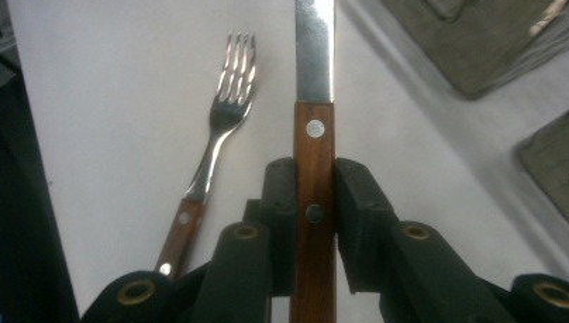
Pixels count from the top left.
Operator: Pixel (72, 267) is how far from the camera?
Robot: 169 mm.
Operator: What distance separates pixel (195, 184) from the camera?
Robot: 178 mm.
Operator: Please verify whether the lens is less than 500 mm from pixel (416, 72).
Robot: Yes.
